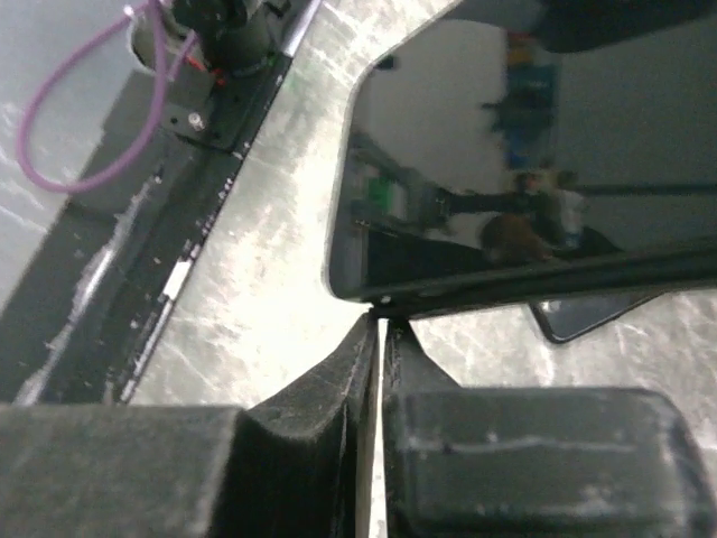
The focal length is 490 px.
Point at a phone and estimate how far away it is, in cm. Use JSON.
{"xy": [644, 165], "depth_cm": 7.9}
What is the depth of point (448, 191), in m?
0.110
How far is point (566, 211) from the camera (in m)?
0.087
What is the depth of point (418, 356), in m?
0.108
